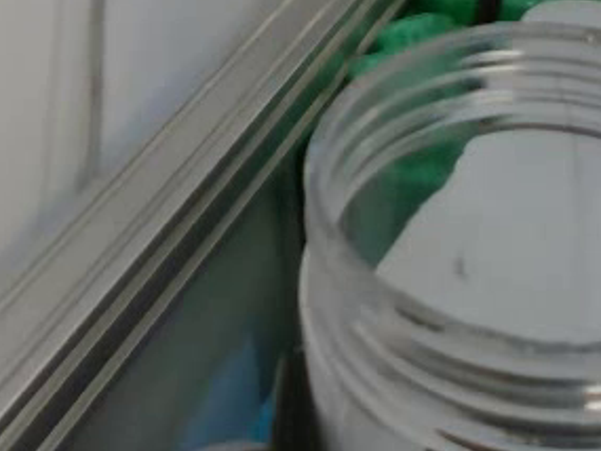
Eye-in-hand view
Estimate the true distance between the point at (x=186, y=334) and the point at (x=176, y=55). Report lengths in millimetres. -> approx. 211 mm
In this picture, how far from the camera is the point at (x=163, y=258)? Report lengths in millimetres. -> approx. 663 mm
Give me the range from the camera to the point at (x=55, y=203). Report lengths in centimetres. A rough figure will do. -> approx. 72 cm
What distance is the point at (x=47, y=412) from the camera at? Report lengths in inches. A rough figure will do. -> approx. 23 in
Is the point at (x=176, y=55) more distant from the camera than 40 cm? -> yes
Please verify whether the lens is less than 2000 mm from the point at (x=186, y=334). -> yes
